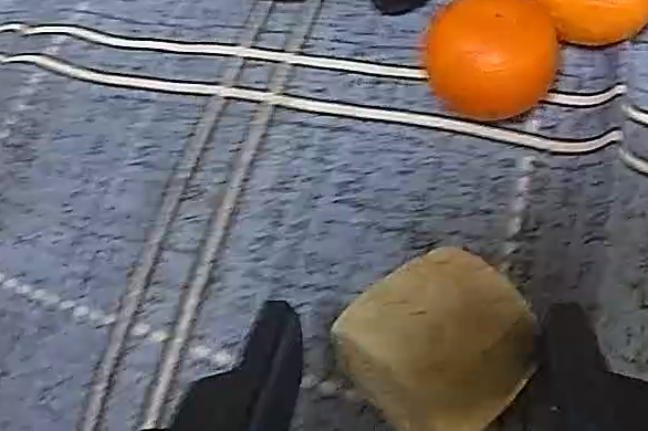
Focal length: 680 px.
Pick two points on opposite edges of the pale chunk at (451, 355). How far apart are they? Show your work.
True size ≈ 3.3 cm
Edge pixels: (382, 278), (502, 411)
Size in the image = √((502 − 382)² + (411 − 278)²) = 179 px
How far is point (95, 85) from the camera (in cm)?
19.7
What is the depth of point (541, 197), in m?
0.159
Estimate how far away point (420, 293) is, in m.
0.117
